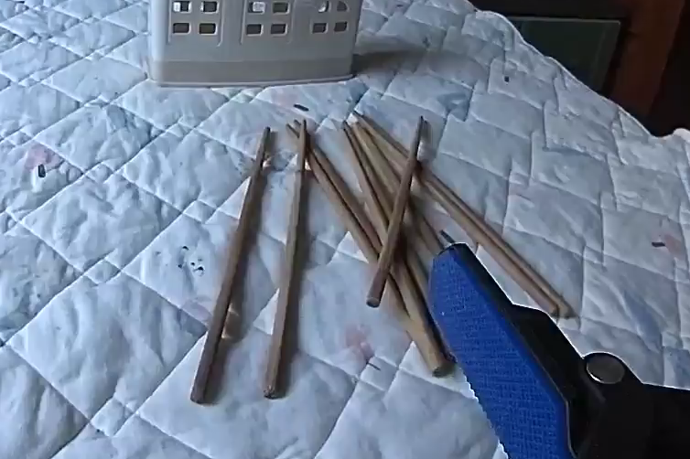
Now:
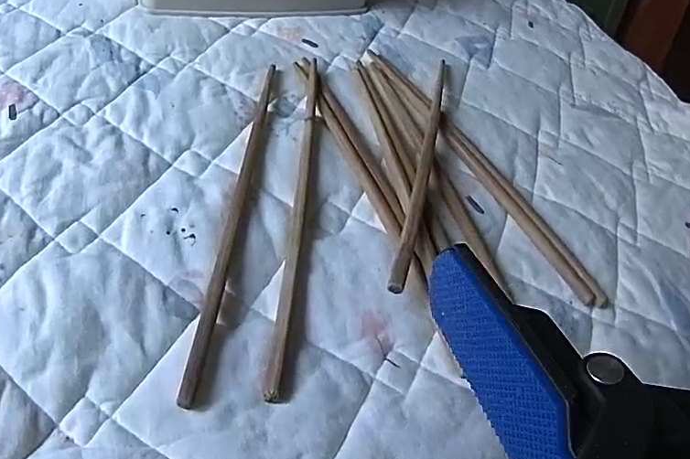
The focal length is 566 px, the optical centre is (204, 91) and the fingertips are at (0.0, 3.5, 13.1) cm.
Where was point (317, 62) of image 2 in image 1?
[306, 124]
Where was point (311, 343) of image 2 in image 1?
[303, 351]
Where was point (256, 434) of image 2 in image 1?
[259, 424]
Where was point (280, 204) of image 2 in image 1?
[275, 242]
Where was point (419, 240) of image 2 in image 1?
[394, 266]
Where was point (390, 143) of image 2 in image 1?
[371, 189]
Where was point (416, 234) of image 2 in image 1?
[391, 261]
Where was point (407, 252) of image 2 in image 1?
[383, 275]
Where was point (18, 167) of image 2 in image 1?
[49, 216]
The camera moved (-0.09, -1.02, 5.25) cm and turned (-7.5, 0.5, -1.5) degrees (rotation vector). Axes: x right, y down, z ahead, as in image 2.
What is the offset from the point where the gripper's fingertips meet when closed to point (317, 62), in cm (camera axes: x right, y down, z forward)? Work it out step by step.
Same point in image 1: (306, 124)
Lens distortion: too large to triangulate
Estimated depth ≈ 38.1 cm
Right of the camera = (x − centre x) × depth / focal length = (317 − 204) × 38.1 / 566 = 7.6 cm
Down from the camera = (y − centre y) × depth / focal length = (62 − 91) × 38.1 / 566 = -2.0 cm
Offset = (right, down, depth) − fingertips = (7.6, -2.0, 38.1) − (0.0, 3.5, 13.1) = (7.6, -5.5, 25.0) cm
Between the fingers? no
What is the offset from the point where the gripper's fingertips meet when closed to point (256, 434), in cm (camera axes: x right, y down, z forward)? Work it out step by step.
Same point in image 1: (259, 424)
Lens distortion: noticeable, but triangulation still works here
Corrected for the turn = (259, 424) rotated by (7.5, -0.5, 1.5) degrees = (243, 332)
Disparity in y = 332 − 434 = -102 px
Pixels from centre = 332 − 91 = 241 px
Depth = (focal length × move down − pixels from centre × move ahead) / disparity = (566 × (-1.02) − 241 × 5.25) / (-102) = (-577.32 − 1265.25) / (-102) = -1842.57 / (-102) = 18.1 cm
Right of the camera ≈ 1.9 cm
Down from the camera ≈ 12.7 cm
Offset = (right, down, depth) − fingertips = (1.9, 12.7, 18.1) − (0.0, 3.5, 13.1) = (1.9, 9.2, 5.0) cm
Between the fingers? no
